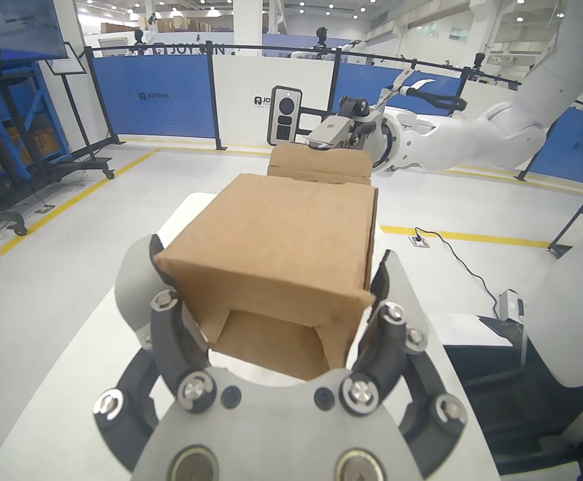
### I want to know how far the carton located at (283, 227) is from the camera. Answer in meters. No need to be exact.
0.10 m

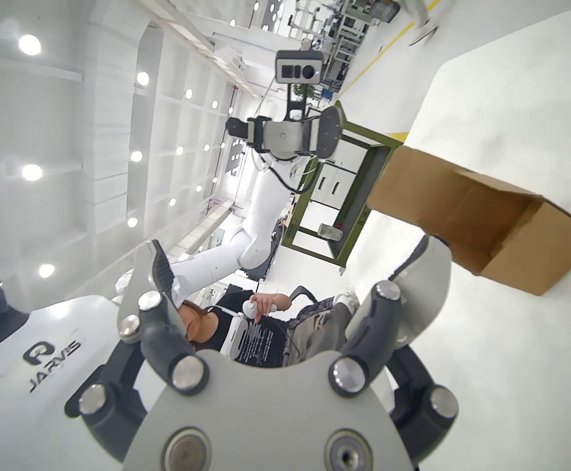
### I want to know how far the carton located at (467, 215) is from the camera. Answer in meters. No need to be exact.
0.23 m

